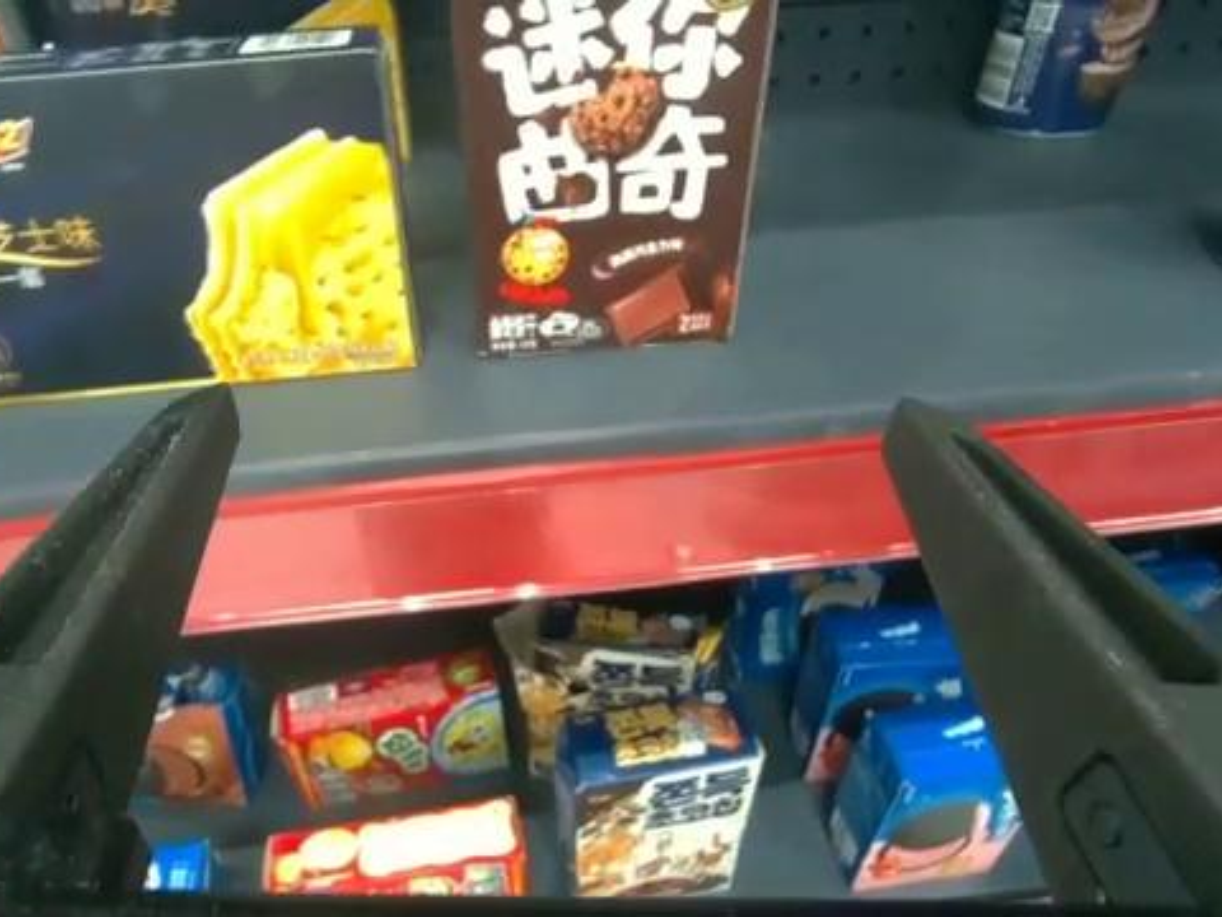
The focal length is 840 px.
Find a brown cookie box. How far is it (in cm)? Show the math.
Position in the image: (609, 166)
Endpoints: (469, 178), (752, 178)
Span in the image = 752 - 469 = 283 px
Real span ≈ 8.8 cm
Distance from the camera = focal length × real span / span in the image = 840 × 8.8 / 283 = 26.1 cm
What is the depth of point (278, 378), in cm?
29.0
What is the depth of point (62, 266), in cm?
25.8
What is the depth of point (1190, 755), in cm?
6.7
